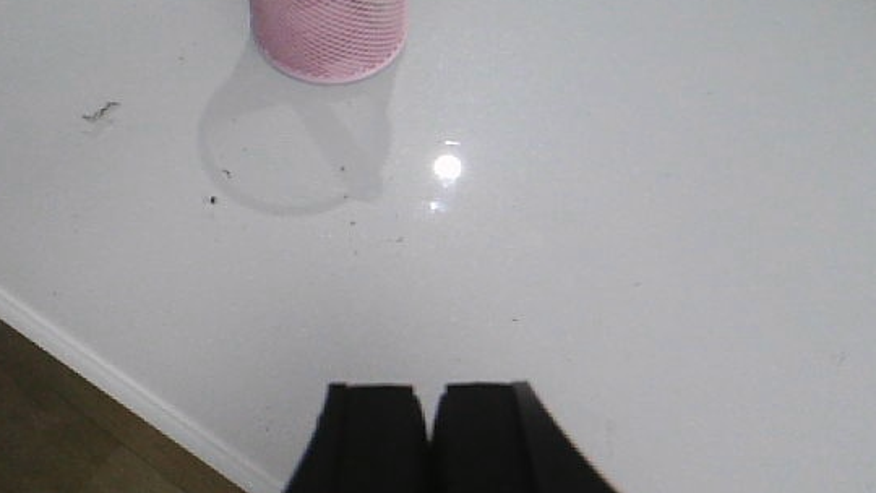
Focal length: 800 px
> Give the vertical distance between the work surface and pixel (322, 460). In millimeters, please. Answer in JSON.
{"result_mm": 225}
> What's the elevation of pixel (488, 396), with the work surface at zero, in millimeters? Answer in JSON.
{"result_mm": 215}
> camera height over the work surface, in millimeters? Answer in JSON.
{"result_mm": 324}
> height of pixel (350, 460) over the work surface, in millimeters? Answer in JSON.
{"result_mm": 226}
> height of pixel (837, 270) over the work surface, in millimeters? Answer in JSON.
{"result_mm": 0}
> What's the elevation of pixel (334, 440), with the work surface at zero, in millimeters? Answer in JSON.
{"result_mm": 222}
